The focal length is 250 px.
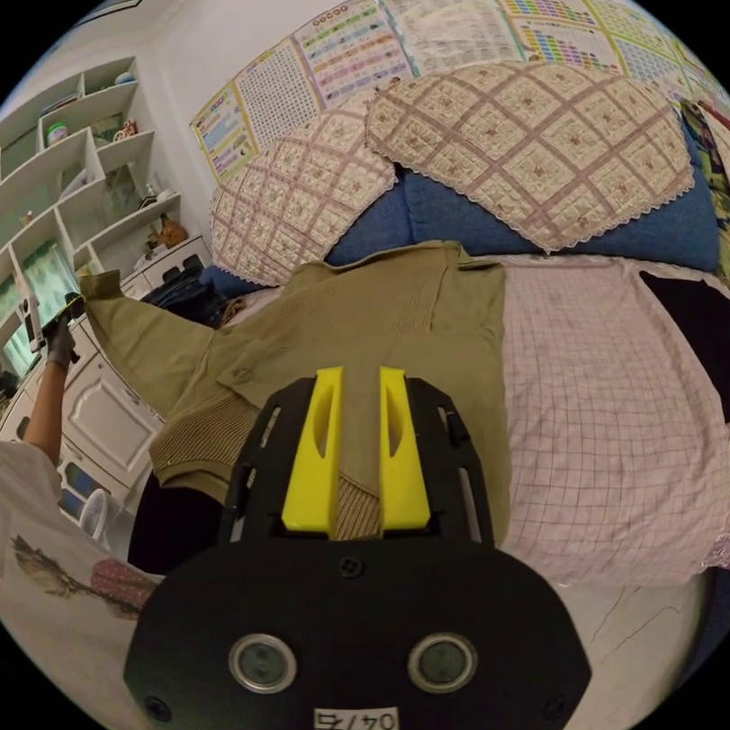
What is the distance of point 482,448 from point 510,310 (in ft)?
1.271

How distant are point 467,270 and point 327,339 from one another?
1.633 feet

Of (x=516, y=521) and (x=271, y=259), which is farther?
(x=271, y=259)

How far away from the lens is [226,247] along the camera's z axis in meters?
1.328

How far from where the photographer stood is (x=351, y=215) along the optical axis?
3.053 feet

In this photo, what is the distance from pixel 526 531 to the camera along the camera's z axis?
0.257 metres

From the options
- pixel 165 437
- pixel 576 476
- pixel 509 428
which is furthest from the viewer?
pixel 165 437

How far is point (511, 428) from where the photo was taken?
34.8 cm

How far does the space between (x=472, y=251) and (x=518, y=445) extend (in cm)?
74.0

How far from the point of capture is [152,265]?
1.521m

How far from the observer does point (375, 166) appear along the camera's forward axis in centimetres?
84.5

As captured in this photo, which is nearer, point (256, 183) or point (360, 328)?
point (360, 328)

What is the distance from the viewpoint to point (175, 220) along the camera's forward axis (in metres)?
1.799

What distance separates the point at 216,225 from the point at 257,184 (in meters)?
0.489

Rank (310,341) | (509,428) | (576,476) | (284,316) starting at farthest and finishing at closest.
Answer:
(284,316), (310,341), (509,428), (576,476)

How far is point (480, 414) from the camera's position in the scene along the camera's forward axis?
1.215ft

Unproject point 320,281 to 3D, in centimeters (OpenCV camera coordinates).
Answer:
(-17.7, -33.6, 97.6)

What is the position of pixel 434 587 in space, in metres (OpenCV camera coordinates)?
(0.015, 0.047, 0.040)

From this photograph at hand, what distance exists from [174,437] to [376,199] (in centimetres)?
104.7

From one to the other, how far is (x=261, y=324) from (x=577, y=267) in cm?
110.1

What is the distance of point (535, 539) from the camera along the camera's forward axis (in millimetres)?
248

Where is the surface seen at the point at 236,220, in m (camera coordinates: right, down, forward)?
(-0.753, -0.849, 1.234)
